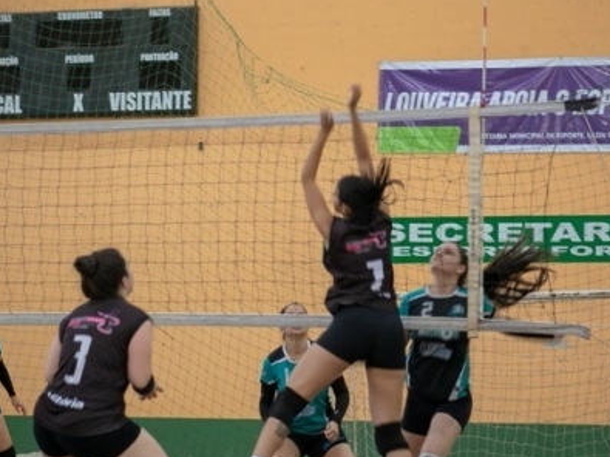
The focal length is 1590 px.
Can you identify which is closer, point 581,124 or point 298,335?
point 298,335

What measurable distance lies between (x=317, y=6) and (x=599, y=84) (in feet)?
11.9

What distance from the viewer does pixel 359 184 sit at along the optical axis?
9.26 metres

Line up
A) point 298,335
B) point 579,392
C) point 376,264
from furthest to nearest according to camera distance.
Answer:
1. point 579,392
2. point 298,335
3. point 376,264

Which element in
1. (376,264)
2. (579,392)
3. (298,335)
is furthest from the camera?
(579,392)

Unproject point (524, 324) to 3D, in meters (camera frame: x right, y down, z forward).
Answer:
(1.36, 0.60, 9.81)

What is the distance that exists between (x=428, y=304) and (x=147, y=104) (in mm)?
10096

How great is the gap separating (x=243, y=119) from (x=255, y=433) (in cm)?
983

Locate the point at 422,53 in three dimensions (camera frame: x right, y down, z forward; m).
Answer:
(1.43, -2.14, 19.44)

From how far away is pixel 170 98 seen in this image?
19922 millimetres

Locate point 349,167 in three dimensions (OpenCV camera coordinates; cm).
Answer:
(53, -72, 1876)

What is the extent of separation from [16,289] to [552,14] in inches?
294

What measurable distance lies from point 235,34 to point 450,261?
9.94 meters

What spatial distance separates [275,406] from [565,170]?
10.5 metres

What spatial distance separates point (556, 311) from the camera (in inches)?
742

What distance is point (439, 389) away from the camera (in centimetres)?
1042

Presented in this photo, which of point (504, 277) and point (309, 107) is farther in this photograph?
point (309, 107)

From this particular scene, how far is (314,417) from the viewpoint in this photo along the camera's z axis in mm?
12234

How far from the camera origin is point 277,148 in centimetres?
1934

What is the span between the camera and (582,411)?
1877cm

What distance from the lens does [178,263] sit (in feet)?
64.7

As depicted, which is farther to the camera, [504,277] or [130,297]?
[130,297]

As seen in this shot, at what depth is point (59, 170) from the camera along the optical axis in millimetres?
20385
